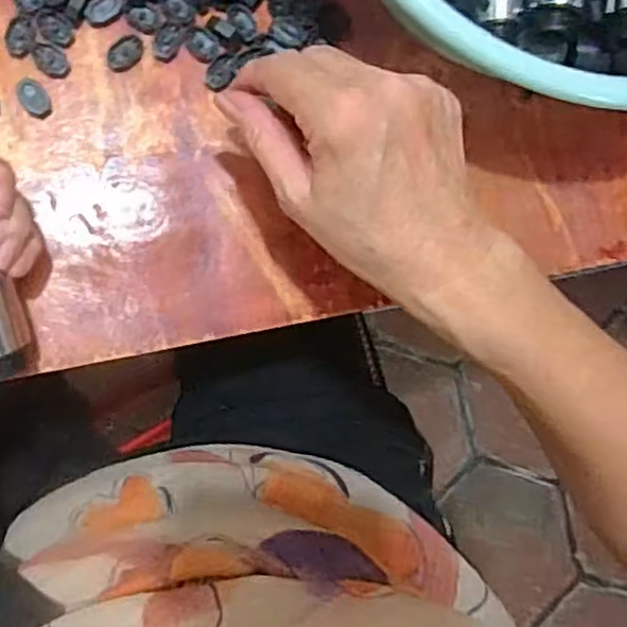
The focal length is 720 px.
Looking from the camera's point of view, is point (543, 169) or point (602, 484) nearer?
point (602, 484)

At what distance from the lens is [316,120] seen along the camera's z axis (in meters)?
0.277

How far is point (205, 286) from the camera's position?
1.265ft

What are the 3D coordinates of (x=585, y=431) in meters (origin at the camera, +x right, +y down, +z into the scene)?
(0.108, 0.046, 0.317)

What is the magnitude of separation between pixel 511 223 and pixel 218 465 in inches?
8.69

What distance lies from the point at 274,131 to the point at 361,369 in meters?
0.297

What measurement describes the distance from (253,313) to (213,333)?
0.078 feet

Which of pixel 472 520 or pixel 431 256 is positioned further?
pixel 472 520

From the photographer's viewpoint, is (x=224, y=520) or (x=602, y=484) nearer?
(x=602, y=484)

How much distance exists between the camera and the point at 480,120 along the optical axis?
424 millimetres

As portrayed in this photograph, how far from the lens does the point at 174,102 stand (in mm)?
384

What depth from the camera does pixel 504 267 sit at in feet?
1.006

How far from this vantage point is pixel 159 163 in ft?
1.255

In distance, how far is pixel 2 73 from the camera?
0.361m

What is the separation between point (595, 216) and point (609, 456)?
0.558 ft

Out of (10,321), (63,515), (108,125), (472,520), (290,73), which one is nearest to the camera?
(290,73)

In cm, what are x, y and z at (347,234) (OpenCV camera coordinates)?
(1.3, -3.3, 29.6)

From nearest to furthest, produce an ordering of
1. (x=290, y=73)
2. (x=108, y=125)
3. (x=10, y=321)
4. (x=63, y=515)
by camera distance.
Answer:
(x=290, y=73)
(x=10, y=321)
(x=108, y=125)
(x=63, y=515)

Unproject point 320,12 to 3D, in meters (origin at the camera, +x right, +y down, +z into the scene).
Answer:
(0.004, -0.174, 0.403)

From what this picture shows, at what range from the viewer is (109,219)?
374 mm

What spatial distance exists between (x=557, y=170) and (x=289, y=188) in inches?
7.93

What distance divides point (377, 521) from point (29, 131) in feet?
0.970

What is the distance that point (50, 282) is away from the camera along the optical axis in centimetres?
36.6
